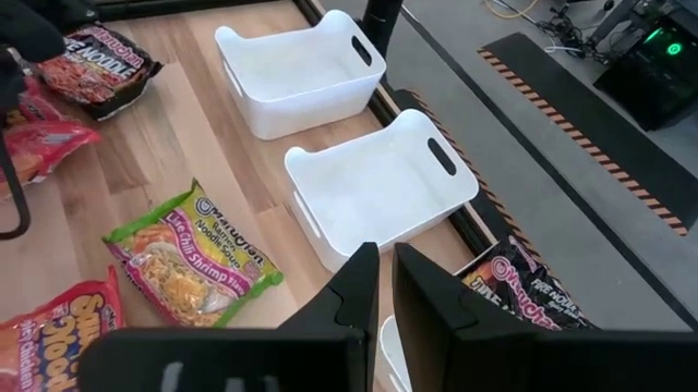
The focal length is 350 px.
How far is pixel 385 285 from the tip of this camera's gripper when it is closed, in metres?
0.31

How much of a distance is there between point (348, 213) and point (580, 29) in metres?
2.96

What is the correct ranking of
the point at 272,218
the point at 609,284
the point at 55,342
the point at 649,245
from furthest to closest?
the point at 649,245
the point at 609,284
the point at 272,218
the point at 55,342

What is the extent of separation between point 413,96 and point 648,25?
64.88 inches

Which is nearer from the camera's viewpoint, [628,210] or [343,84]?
[343,84]

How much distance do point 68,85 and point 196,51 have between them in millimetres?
180

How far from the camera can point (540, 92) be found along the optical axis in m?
2.10

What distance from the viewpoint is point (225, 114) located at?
479 mm

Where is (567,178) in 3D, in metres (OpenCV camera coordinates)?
(1.066, -0.102, 1.769)

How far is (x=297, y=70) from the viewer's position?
1.779 ft

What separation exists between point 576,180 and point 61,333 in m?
2.02

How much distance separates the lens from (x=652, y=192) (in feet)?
6.07

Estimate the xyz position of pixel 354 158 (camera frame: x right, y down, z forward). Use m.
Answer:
(0.000, -0.052, 0.461)

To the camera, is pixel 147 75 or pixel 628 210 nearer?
pixel 147 75

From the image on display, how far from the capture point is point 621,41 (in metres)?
2.34

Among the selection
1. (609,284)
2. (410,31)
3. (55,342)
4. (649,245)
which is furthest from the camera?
(410,31)

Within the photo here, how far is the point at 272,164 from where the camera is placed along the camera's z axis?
1.495ft

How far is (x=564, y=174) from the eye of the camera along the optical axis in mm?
1773

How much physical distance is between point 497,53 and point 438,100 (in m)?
0.70

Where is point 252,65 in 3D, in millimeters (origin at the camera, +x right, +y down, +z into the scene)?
(-150, -193, 514)

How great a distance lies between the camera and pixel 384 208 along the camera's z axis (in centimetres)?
45.2

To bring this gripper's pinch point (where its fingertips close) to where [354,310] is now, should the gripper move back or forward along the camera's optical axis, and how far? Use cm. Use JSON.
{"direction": "back", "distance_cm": 4.4}

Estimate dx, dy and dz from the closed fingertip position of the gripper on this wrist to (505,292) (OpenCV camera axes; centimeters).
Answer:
(13.4, 7.2, 23.0)

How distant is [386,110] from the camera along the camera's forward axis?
0.53 metres

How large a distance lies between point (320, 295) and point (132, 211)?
1.298ft

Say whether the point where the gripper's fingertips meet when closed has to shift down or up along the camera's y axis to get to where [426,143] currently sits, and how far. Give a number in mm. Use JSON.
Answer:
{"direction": "up", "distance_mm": 90}

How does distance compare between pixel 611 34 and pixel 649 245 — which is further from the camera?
pixel 611 34
